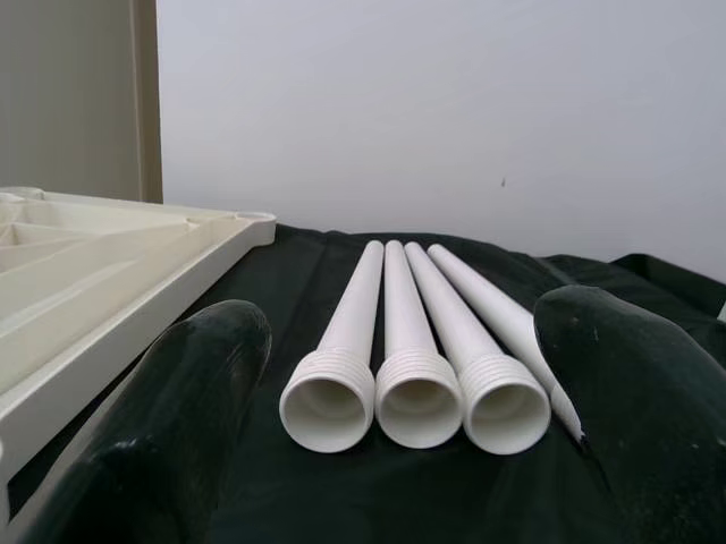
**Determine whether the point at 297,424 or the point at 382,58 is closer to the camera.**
point at 297,424

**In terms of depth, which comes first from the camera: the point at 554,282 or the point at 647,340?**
point at 647,340

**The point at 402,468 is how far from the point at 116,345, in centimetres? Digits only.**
19.3

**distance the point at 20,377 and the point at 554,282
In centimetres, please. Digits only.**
53.8

